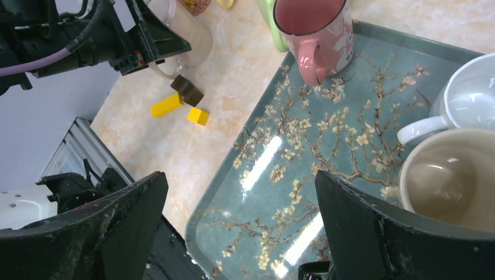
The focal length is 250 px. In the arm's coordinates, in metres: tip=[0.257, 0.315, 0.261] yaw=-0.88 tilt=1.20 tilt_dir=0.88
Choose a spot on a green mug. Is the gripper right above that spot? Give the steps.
Green mug: at (267, 13)
Where the gripper would land: (315, 199)
Gap right in the image ~ -0.038 m
Gap up in the image ~ 0.274 m
Image right, in the arm's axes = (cos(yaw), sin(yaw)) = (cos(-0.88), sin(-0.88)) = (0.637, -0.771)
Image up, in the arm's axes = (-sin(yaw), cos(yaw)) = (0.771, 0.637)
Move = gap right * image right + gap up * image up = -0.038 * (0.637, -0.771) + 0.274 * (0.771, 0.637) = (0.187, 0.204) m
Goal = tip + move = (0.257, 0.315) + (0.187, 0.204) = (0.444, 0.519) m
Length of the move = sqrt(0.187**2 + 0.204**2) = 0.277 m
Lined up (within 0.02 m)? 0.277 >= 0.02, so no
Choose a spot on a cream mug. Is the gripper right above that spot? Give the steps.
Cream mug: at (448, 170)
Where the gripper would land: (315, 199)
Gap right in the image ~ 0.157 m
Gap up in the image ~ 0.028 m
Image right, in the arm's axes = (cos(yaw), sin(yaw)) = (cos(-0.88), sin(-0.88)) = (0.637, -0.771)
Image up, in the arm's axes = (-sin(yaw), cos(yaw)) = (0.771, 0.637)
Move = gap right * image right + gap up * image up = 0.157 * (0.637, -0.771) + 0.028 * (0.771, 0.637) = (0.122, -0.103) m
Goal = tip + move = (0.257, 0.315) + (0.122, -0.103) = (0.379, 0.212) m
Length of the move = sqrt(0.122**2 + (-0.103)**2) = 0.160 m
Lined up (within 0.02 m)? 0.160 >= 0.02, so no
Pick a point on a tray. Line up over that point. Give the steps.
Tray: at (325, 126)
Where the gripper would land: (315, 199)
Gap right in the image ~ 0.023 m
Gap up in the image ~ 0.103 m
Image right, in the arm's axes = (cos(yaw), sin(yaw)) = (cos(-0.88), sin(-0.88)) = (0.637, -0.771)
Image up, in the arm's axes = (-sin(yaw), cos(yaw)) = (0.771, 0.637)
Move = gap right * image right + gap up * image up = 0.023 * (0.637, -0.771) + 0.103 * (0.771, 0.637) = (0.094, 0.048) m
Goal = tip + move = (0.257, 0.315) + (0.094, 0.048) = (0.351, 0.363) m
Length of the move = sqrt(0.094**2 + 0.048**2) = 0.106 m
Lined up already (within 0.02 m)? 0.106 >= 0.02, so no
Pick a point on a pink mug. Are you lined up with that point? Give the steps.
Pink mug: at (313, 23)
Where the gripper would land: (315, 199)
Gap right in the image ~ 0.028 m
Gap up in the image ~ 0.241 m
Image right, in the arm's axes = (cos(yaw), sin(yaw)) = (cos(-0.88), sin(-0.88)) = (0.637, -0.771)
Image up, in the arm's axes = (-sin(yaw), cos(yaw)) = (0.771, 0.637)
Move = gap right * image right + gap up * image up = 0.028 * (0.637, -0.771) + 0.241 * (0.771, 0.637) = (0.204, 0.132) m
Goal = tip + move = (0.257, 0.315) + (0.204, 0.132) = (0.461, 0.447) m
Length of the move = sqrt(0.204**2 + 0.132**2) = 0.243 m
Lined up (within 0.02 m)? 0.243 >= 0.02, so no
